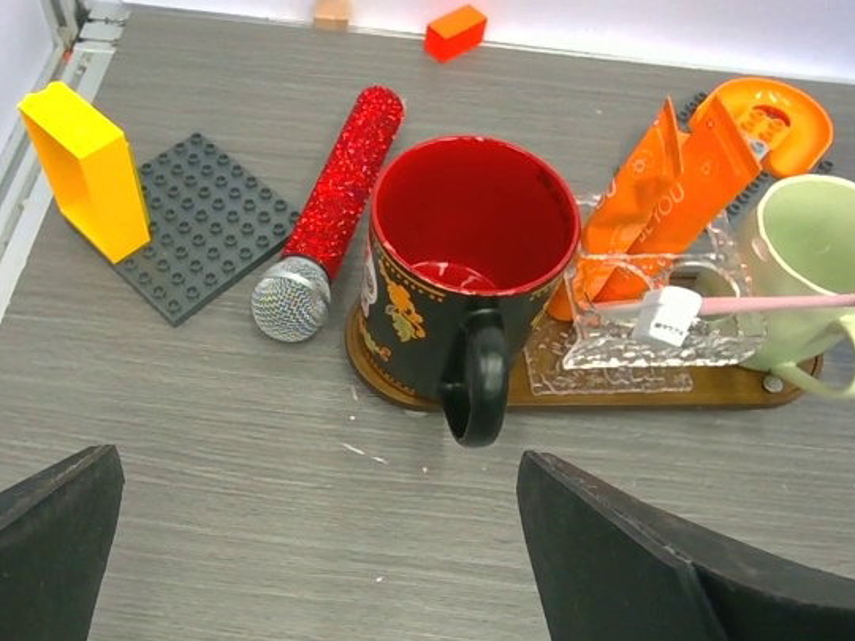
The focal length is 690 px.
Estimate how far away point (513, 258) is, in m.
0.403
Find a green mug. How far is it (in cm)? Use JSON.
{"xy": [825, 238], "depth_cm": 40.7}
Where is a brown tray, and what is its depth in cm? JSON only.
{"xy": [662, 386], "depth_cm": 41.9}
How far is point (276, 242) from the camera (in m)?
0.488
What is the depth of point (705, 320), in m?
0.359
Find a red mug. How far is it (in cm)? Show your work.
Pixel: (475, 214)
Endpoints: (403, 390), (506, 143)
Size in pixels = sqrt((506 - 403)^2 + (390 - 143)^2) = 268 px
Actual size ≈ 14.5 cm
Distance from the camera = focal length * actual size / size in pixels = 690 * 14.5 / 268 = 37.3 cm
